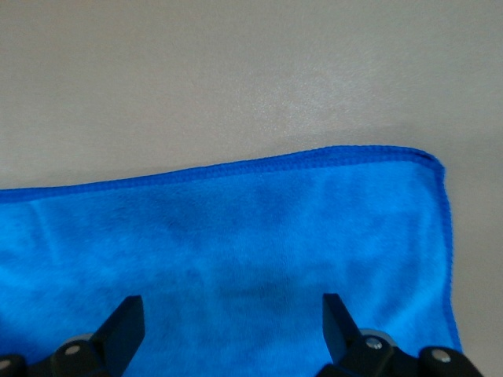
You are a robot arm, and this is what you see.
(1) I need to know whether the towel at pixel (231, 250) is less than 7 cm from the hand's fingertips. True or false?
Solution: True.
